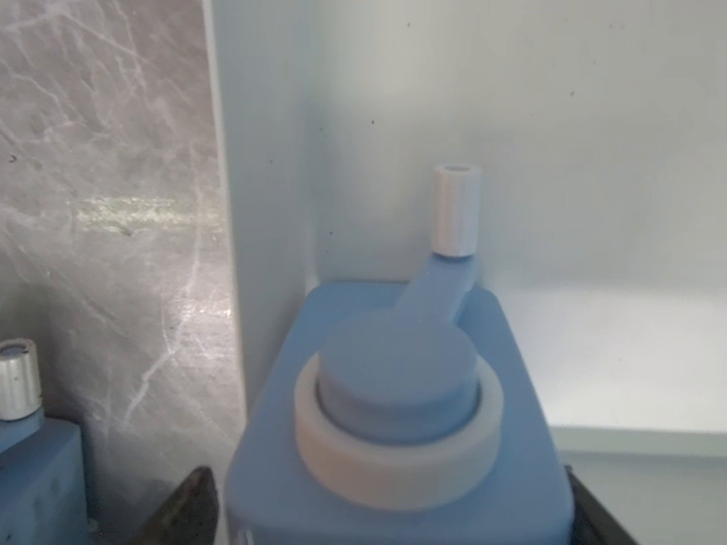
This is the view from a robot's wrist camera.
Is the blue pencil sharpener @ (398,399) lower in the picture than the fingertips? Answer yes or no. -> no
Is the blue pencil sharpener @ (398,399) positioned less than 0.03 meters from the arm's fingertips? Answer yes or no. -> no
